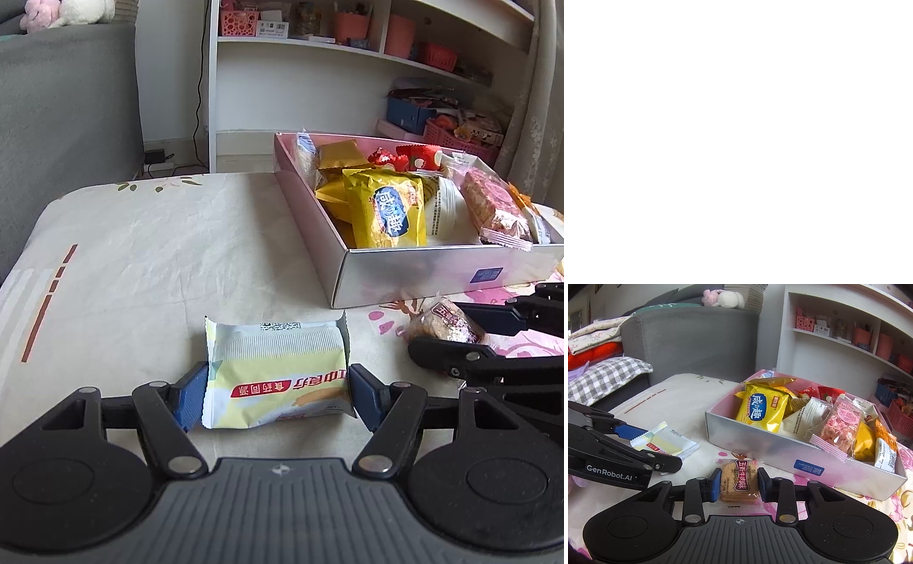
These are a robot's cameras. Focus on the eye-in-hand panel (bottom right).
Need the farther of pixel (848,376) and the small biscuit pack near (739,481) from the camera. Pixel (848,376).
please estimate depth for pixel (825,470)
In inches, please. 5.6 inches.
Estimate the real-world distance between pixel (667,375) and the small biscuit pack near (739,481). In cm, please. 48.8 centimeters.
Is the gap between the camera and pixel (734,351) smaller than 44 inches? Yep.
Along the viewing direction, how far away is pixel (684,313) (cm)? 40.6 centimeters.
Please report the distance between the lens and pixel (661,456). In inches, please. 5.3 inches.
